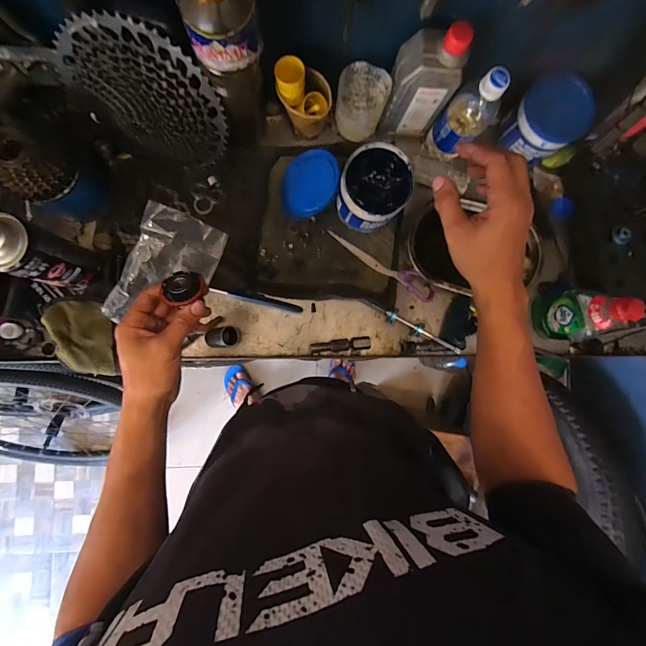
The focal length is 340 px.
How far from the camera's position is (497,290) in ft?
1.11

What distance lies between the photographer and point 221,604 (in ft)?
0.62

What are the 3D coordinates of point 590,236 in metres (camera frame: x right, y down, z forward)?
(0.439, -0.142, 0.566)

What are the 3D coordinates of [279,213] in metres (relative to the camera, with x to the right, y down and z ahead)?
(-0.070, -0.176, 0.556)

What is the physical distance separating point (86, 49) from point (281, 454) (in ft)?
1.65

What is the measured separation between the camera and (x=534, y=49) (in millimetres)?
474

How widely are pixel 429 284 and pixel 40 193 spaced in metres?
0.56

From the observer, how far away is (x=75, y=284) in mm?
488

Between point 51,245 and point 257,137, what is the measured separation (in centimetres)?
33.7

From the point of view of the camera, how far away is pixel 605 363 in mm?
987

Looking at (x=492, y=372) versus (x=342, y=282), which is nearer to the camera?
(x=492, y=372)

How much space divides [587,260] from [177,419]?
4.512ft

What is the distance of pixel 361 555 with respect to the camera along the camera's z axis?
20.1cm

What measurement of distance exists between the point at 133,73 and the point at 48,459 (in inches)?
55.42

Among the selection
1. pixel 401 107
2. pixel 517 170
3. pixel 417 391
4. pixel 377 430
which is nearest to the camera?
pixel 517 170

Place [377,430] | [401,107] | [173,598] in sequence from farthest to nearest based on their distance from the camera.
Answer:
[401,107], [377,430], [173,598]

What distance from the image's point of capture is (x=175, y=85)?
415mm

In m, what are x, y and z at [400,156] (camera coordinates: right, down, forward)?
(0.109, -0.235, 0.486)

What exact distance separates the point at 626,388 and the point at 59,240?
1.28m

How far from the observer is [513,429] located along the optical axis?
35.2 cm

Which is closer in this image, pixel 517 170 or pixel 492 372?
pixel 517 170

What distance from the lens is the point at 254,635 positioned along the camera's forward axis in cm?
17.1
